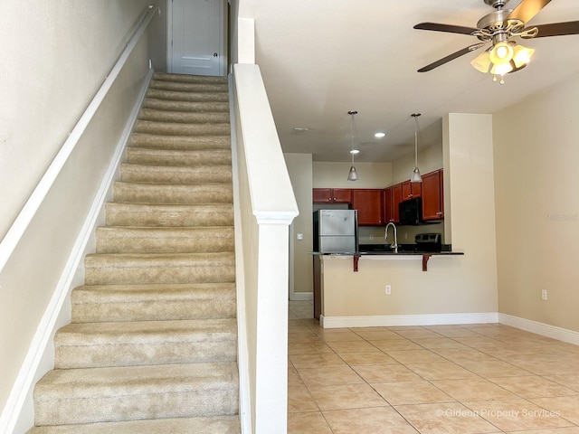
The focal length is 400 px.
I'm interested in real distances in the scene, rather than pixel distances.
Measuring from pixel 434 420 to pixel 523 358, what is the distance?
1682mm

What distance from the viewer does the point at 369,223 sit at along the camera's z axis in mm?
7730

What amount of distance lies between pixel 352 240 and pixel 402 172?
186 centimetres

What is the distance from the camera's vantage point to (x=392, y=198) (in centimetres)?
754

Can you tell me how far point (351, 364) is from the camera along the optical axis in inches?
130

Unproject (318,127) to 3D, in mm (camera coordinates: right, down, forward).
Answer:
(411, -1245, 5656)

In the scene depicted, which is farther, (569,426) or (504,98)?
(504,98)

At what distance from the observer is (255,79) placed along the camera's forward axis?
2.76 m

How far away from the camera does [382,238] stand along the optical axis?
7988mm

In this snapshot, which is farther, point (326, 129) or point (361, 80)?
point (326, 129)

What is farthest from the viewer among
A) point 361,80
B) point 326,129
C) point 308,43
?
point 326,129

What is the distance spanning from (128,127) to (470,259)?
4.16 metres

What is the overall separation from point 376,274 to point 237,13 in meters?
3.32

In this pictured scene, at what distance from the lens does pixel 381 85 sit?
4.13m

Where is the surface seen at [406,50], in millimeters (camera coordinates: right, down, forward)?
(977, -1392, 3377)

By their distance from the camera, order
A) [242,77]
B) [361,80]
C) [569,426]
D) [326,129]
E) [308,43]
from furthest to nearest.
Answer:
[326,129] > [361,80] > [308,43] > [242,77] > [569,426]

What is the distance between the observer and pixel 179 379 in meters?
1.92

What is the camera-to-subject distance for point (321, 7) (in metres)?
2.79

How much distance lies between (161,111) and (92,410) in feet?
10.1

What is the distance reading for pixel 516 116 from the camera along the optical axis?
4.65 m

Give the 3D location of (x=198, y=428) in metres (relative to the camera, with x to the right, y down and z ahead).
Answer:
(-0.40, 0.92, 1.76)

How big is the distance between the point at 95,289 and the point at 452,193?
13.7 ft

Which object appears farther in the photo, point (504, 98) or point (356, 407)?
point (504, 98)
